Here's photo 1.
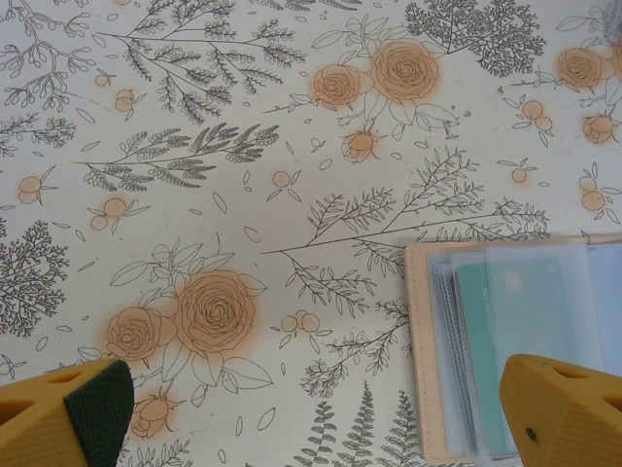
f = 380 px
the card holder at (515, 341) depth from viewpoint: 18 centimetres.
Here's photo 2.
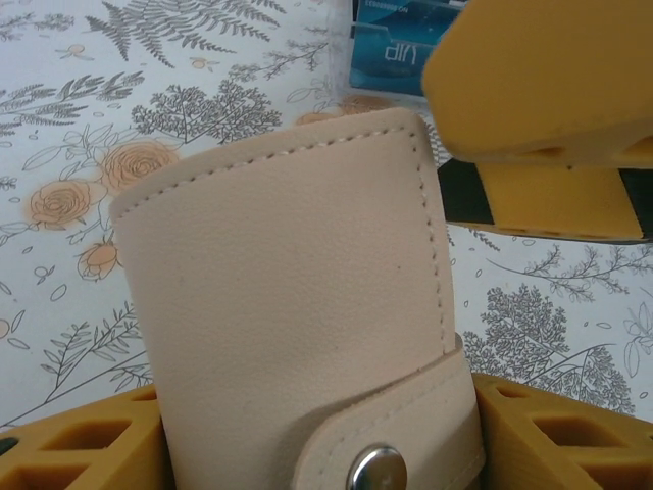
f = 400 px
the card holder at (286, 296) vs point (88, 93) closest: The card holder at (286, 296).
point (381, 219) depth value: 6 centimetres.
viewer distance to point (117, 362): 17 centimetres.
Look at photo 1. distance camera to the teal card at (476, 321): 18 centimetres.
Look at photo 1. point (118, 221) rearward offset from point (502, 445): 3 centimetres.
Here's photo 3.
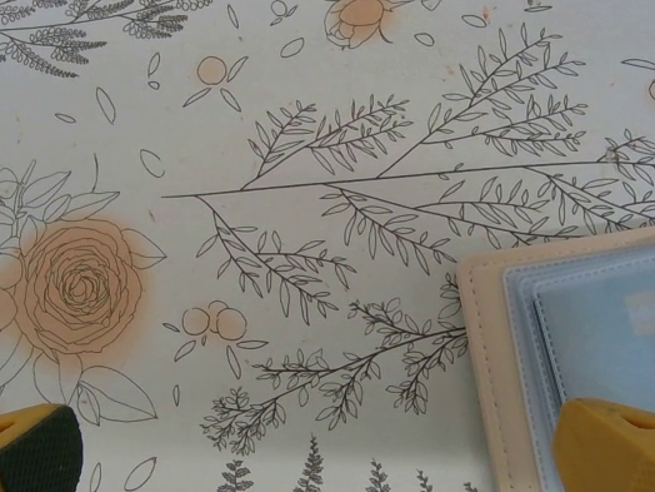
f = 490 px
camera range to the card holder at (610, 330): 14 centimetres.
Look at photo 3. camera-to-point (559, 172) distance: 14 centimetres.
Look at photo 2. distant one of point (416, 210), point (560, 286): Point (560, 286).
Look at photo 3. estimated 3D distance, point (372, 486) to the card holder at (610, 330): 8 centimetres.
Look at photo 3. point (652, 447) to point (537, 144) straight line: 9 centimetres.
